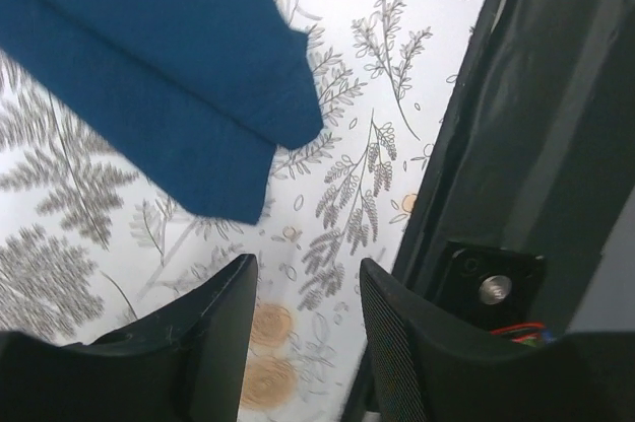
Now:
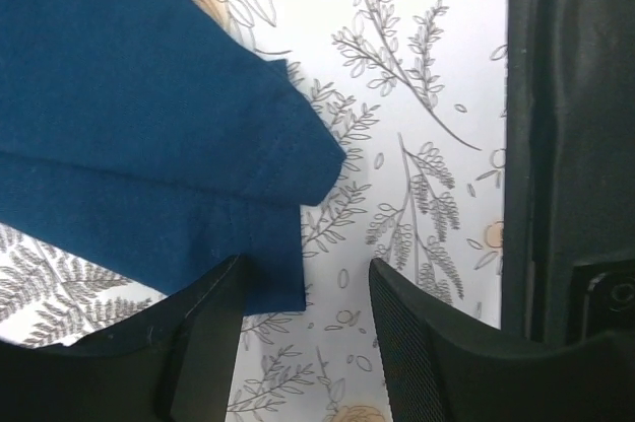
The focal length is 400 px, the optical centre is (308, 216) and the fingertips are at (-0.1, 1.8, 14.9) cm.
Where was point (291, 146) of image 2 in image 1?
[293, 103]
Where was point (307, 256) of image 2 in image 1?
[278, 178]
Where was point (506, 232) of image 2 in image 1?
[416, 203]
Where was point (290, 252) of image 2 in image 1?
[258, 178]
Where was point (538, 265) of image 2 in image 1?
[427, 235]
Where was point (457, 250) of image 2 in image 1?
[382, 205]
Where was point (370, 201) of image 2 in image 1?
[337, 150]
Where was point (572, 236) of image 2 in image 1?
[453, 220]
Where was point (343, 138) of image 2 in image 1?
[335, 98]
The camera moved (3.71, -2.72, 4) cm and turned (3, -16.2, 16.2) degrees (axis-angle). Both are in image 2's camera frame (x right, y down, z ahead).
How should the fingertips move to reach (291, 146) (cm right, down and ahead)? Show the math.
Same point in image 1: (293, 103)
Lens distortion: small
Corrected for the turn = (293, 103) rotated by (-3, 16.2, -16.2) degrees = (377, 116)
Disparity in x = 377 − 291 = 86 px
Pixels from centre = 377 − 308 = 69 px
Depth = (focal length × move right − pixels from centre × move ahead) ÷ disparity = (400 × 3.71 − 69 × 4) ÷ 86 = (1484 − 276) ÷ 86 = 1208 ÷ 86 = 14.0 cm
Right of the camera = (x − centre x) × depth ÷ focal length = (291 − 308) × 14.0 ÷ 400 = -0.6 cm
Down from the camera = (y − centre y) × depth ÷ focal length = (146 − 216) × 14.0 ÷ 400 = -2.5 cm
From the fingertips = (right, down, depth) − fingertips = (-0.6, -2.5, 14.0) − (-0.1, 1.8, 14.9) = (-0.5, -4.3, -0.9) cm
Between the fingers? no
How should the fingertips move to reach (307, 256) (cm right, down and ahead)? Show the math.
Same point in image 1: (278, 178)
Lens distortion: small
Corrected for the turn = (278, 178) rotated by (-3, 16.2, -16.2) degrees = (384, 192)
Disparity in x = 384 − 307 = 77 px
Pixels from centre = 384 − 308 = 76 px
Depth = (focal length × move right − pixels from centre × move ahead) ÷ disparity = (400 × 3.71 − 76 × 4) ÷ 77 = (1484 − 304) ÷ 77 = 1180 ÷ 77 = 15.3 cm
Right of the camera = (x − centre x) × depth ÷ focal length = (307 − 308) × 15.3 ÷ 400 = 0.0 cm
Down from the camera = (y − centre y) × depth ÷ focal length = (256 − 216) × 15.3 ÷ 400 = 1.5 cm
From the fingertips = (right, down, depth) − fingertips = (0.0, 1.5, 15.3) − (-0.1, 1.8, 14.9) = (0.1, -0.3, 0.4) cm
Between the fingers? yes
